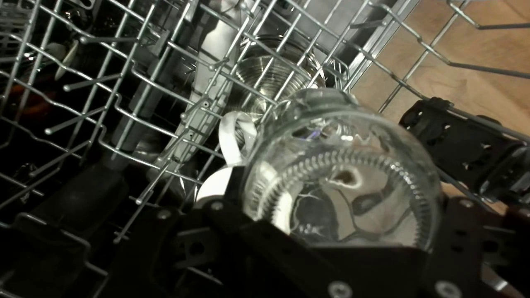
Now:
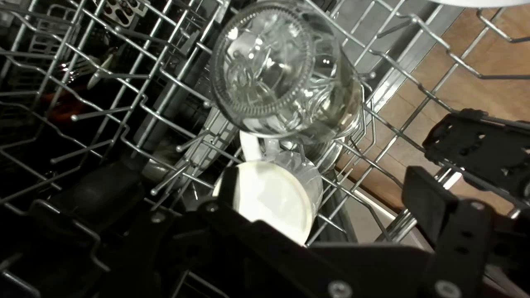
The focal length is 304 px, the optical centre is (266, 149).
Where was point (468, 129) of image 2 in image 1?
[436, 118]
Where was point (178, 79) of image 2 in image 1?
[152, 80]
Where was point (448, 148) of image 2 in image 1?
[418, 136]
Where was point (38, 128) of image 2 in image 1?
[10, 133]
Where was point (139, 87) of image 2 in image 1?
[111, 87]
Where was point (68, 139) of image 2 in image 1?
[43, 142]
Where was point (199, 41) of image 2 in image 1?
[170, 40]
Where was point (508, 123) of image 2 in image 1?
[470, 117]
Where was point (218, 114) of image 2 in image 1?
[197, 109]
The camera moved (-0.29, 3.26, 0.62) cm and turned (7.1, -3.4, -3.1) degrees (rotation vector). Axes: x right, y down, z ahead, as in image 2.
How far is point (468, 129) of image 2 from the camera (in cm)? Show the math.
In image 1: (436, 118)
Lens distortion: small
Without the rotation = (436, 118) rotated by (-7.1, 3.4, 3.1) degrees = (460, 165)
Parallax in y = 165 − 129 = 36 px
Pixels from centre = 165 − 149 = 16 px
Depth = (focal length × move down − pixels from centre × move ahead) / parallax = (304 × 3.26 − 16 × 0.62) / 36 = (991.04 − 9.92) / 36 = 981.12 / 36 = 27.3 cm
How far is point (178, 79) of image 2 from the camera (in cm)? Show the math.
In image 1: (152, 80)
Lens distortion: small
Without the rotation = (152, 80) rotated by (-7.1, 3.4, 3.1) degrees = (177, 114)
Parallax in y = 114 − 79 = 35 px
Pixels from centre = 114 − 149 = -35 px
Depth = (focal length × move down − pixels from centre × move ahead) / parallax = (304 × 3.26 − (-35) × 0.62) / 35 = (991.04 − (-21.7)) / 35 = 1012.74 / 35 = 28.9 cm
